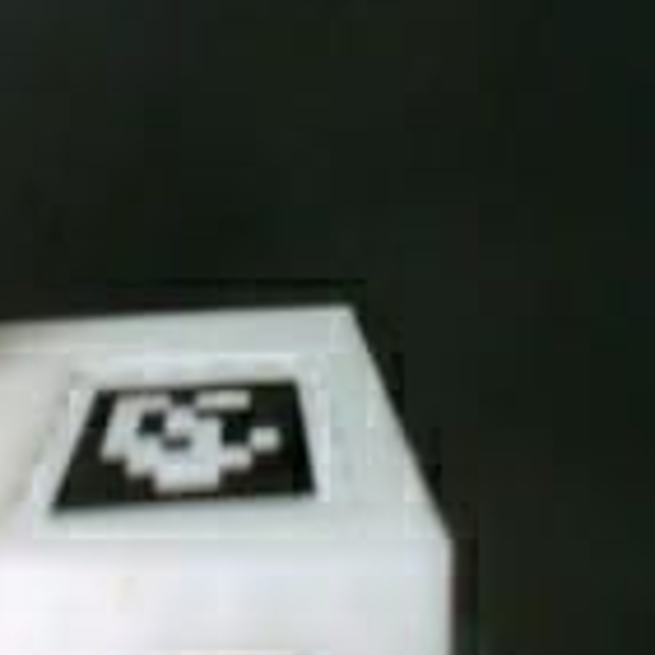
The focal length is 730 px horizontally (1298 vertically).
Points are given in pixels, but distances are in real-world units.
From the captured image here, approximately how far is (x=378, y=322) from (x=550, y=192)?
0.035 metres

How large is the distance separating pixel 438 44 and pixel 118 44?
0.058 meters

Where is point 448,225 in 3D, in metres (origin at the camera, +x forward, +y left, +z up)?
(0.142, -0.023, 0.011)

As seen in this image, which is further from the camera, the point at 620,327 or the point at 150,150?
the point at 620,327

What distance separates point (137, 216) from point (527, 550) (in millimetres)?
87

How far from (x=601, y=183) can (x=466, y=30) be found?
1.25 inches

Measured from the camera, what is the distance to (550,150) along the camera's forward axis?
143 mm

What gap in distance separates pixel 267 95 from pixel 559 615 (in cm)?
8.6

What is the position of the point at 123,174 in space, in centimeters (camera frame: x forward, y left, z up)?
(13.0, 3.7, 1.6)

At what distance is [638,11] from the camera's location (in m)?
0.141

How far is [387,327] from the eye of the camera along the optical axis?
143 mm

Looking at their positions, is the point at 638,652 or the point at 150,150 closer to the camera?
the point at 150,150

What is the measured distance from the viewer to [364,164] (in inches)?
5.40

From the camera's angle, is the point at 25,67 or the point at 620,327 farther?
the point at 620,327

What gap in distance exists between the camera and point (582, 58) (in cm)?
14.1

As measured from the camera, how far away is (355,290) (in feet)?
0.462

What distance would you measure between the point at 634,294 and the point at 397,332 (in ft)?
0.154

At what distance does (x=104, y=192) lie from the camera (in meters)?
0.130

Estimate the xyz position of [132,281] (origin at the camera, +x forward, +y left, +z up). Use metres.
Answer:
(0.134, 0.036, 0.005)

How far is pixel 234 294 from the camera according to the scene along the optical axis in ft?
0.450

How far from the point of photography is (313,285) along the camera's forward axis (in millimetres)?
139
